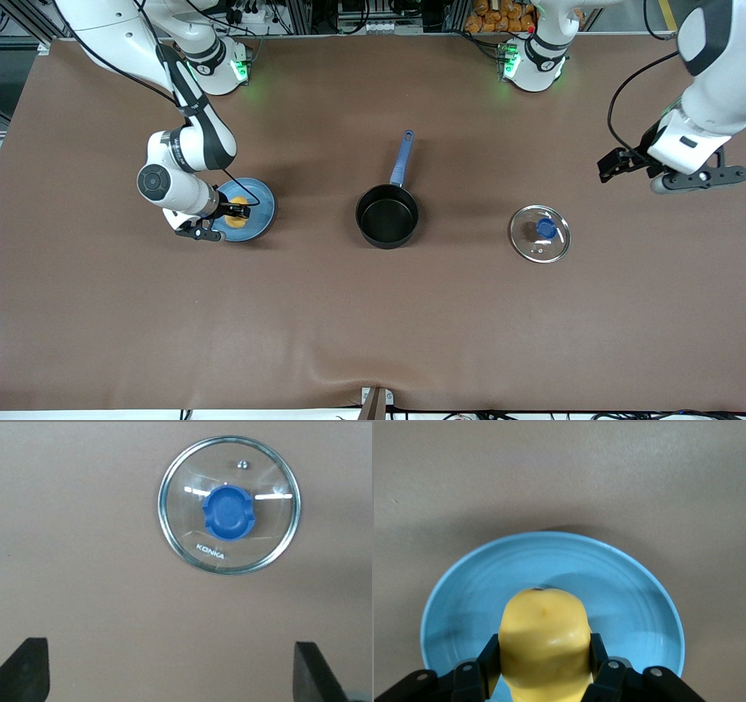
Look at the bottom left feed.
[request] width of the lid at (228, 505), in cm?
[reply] 17.3 cm
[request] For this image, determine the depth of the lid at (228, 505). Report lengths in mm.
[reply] 455 mm
